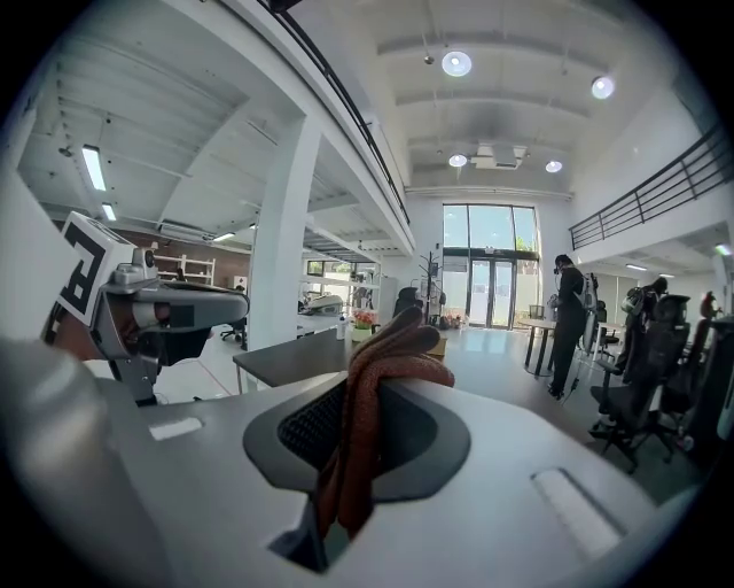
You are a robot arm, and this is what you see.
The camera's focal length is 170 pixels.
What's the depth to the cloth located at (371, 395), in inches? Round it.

about 3 inches

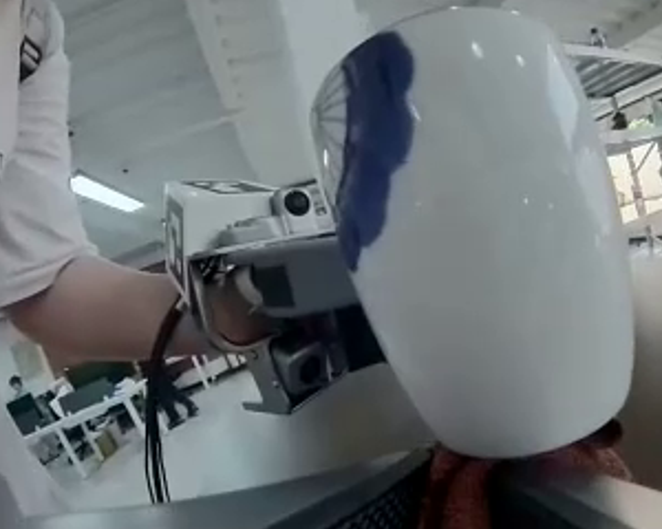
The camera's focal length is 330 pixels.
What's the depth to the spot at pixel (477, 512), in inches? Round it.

about 3 inches

